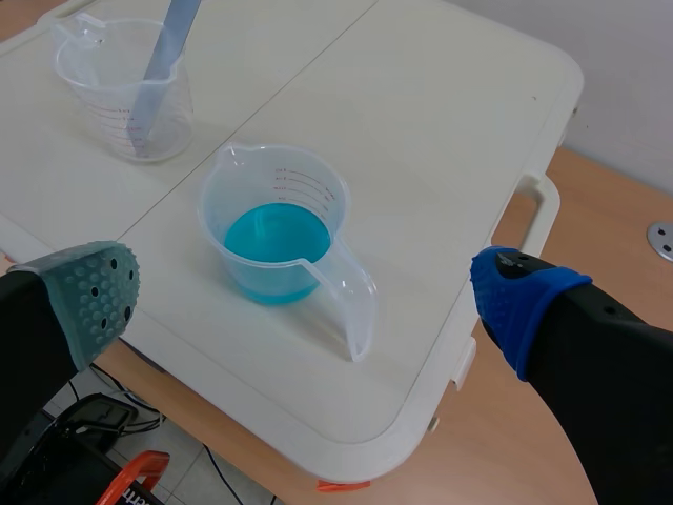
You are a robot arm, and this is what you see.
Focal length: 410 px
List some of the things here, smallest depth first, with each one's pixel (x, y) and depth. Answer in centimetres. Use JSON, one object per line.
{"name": "clear plastic measuring cup", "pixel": [242, 179], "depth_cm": 28.9}
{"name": "translucent plastic spatula", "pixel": [181, 15], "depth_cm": 30.6}
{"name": "blue liquid", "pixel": [279, 231], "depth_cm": 32.4}
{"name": "clear plastic measuring cup", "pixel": [105, 64], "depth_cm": 34.1}

